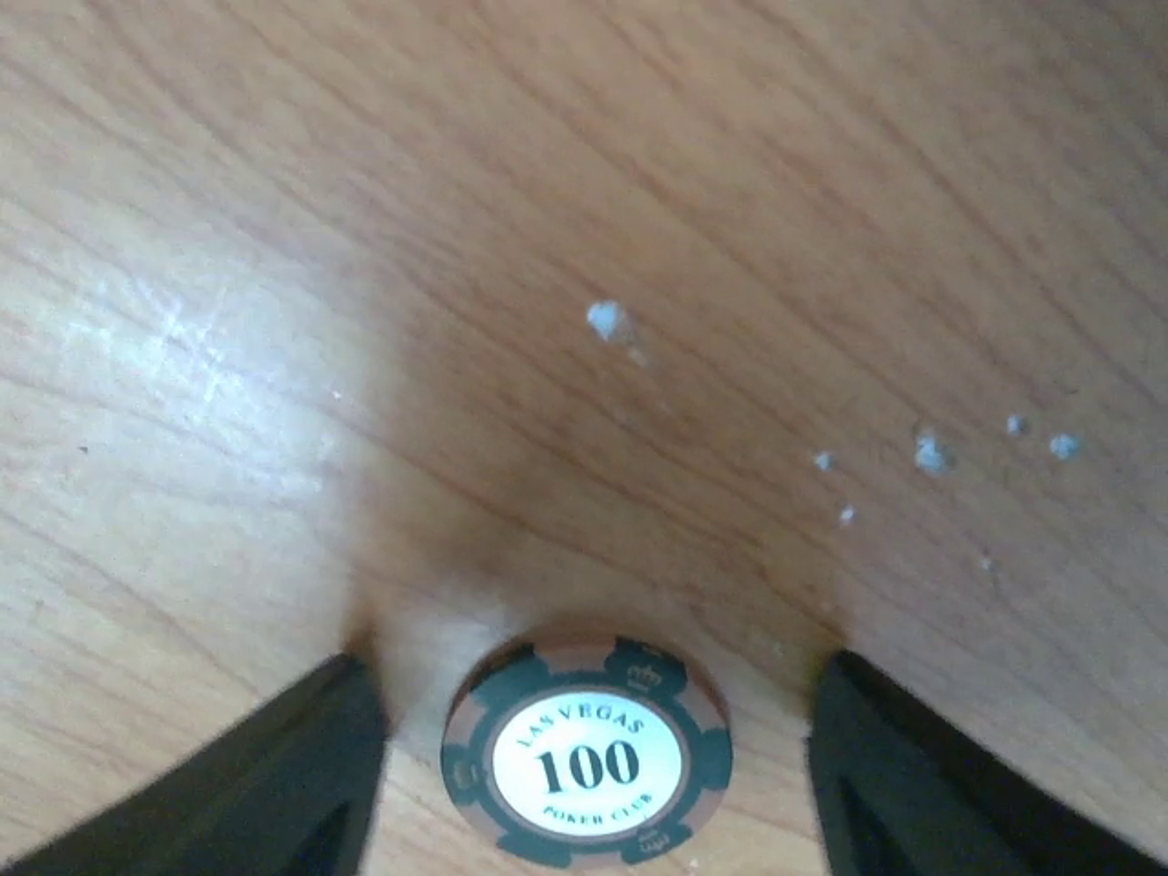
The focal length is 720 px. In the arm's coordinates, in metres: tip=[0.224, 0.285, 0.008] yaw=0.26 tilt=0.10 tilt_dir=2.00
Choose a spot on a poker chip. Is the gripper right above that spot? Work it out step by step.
Poker chip: pixel (590, 752)
Spot straight below the gripper: (592, 690)
Gap right in the image ≈ 0.000 m
Gap up in the image ≈ -0.008 m
Image right, in the arm's axes = (cos(yaw), sin(yaw)) = (cos(0.26), sin(0.26)) = (0.966, 0.257)
Image up, in the arm's axes = (-sin(yaw), cos(yaw)) = (-0.257, 0.966)
Move = gap right × image right + gap up × image up = 0.000 × (0.966, 0.257) + (-0.008) × (-0.257, 0.966) = (0.002, -0.008) m
New position = tip + move = (0.224, 0.285) + (0.002, -0.008) = (0.226, 0.277) m
Length of the move = √(0.002² + (-0.008)²) = 0.008 m
Lined up (within 0.02 m)? 0.008 < 0.02, so yes
